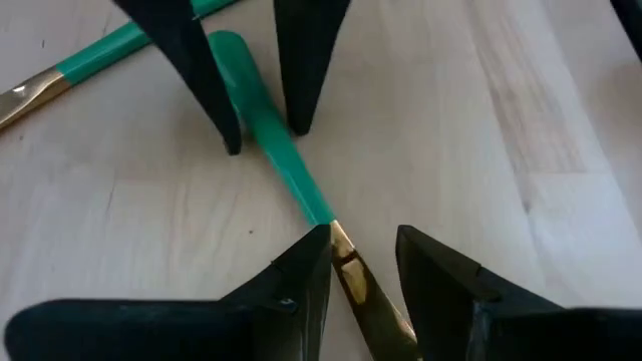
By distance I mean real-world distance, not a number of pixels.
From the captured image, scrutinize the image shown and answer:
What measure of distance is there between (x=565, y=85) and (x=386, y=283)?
0.134 metres

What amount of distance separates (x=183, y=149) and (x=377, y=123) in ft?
0.262

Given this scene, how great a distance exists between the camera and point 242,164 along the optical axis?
0.126m

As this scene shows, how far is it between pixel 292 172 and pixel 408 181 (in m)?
0.047

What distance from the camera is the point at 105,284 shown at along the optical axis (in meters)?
0.106

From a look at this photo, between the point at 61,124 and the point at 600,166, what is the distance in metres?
0.227

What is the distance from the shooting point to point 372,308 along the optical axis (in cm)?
11.1

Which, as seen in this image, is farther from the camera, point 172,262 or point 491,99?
point 491,99

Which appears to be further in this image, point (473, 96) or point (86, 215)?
point (473, 96)

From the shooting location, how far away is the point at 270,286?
6.5 centimetres

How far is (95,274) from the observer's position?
0.352 ft

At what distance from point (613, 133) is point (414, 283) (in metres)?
0.139

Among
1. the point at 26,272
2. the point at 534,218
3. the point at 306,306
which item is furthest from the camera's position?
the point at 534,218

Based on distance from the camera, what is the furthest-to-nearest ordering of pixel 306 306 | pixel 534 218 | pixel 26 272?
pixel 534 218 → pixel 26 272 → pixel 306 306

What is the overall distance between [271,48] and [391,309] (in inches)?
4.76

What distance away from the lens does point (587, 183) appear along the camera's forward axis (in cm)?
13.9

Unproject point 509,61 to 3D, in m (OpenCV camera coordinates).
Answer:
(0.092, -0.061, 0.159)

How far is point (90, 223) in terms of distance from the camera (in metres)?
0.113

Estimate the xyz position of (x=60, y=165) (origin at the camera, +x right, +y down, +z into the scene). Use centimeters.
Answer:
(-9.8, -0.7, 11.9)

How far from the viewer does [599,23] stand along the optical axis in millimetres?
176

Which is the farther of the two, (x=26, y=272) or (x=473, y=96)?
(x=473, y=96)

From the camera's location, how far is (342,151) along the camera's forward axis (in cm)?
13.2

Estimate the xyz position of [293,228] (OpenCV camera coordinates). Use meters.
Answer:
(-0.011, 0.016, 0.119)
